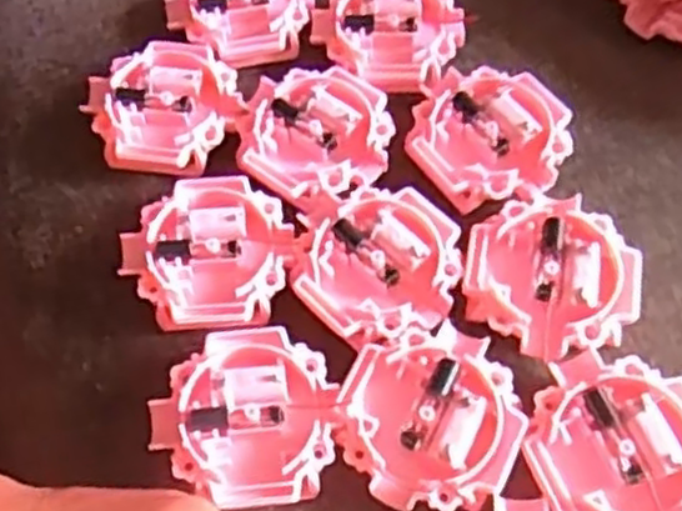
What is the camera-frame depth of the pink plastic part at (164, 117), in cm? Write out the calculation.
Opposite edges: (83, 108), (242, 108)
Actual span parallel to the image plane: about 5.8 cm
Apparent span = 242 - 83 = 159 px
Focal length: about 880 px
Distance = focal length * actual span / apparent span = 880 * 5.8 / 159 = 32.1 cm
